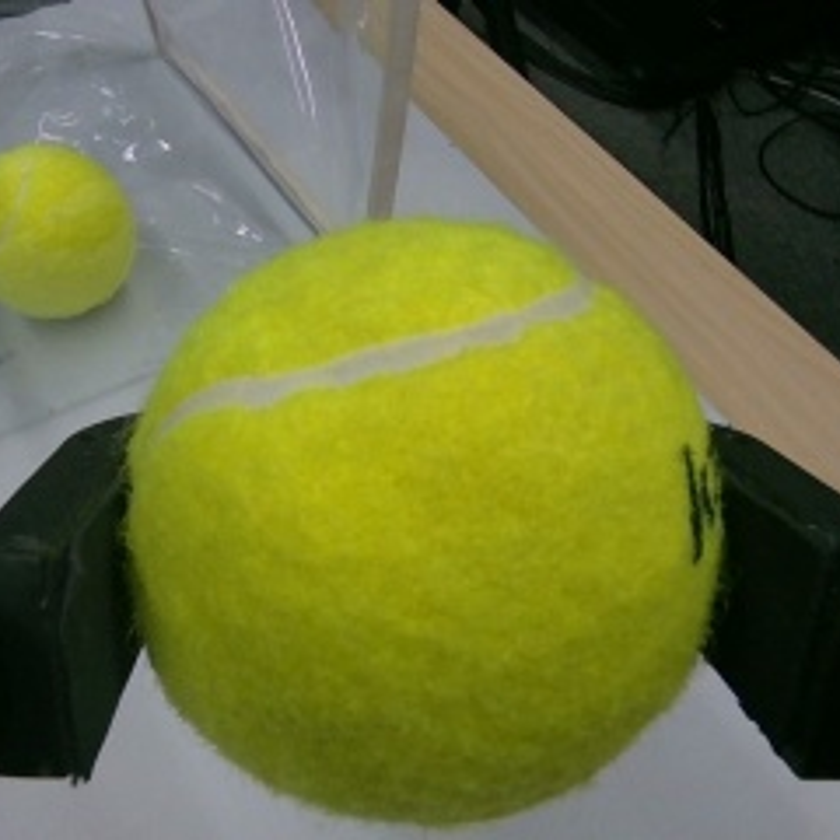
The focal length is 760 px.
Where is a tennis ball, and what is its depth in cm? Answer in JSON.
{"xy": [428, 533], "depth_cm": 6.4}
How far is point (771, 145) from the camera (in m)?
1.456
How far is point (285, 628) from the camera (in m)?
0.066
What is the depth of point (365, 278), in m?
0.076
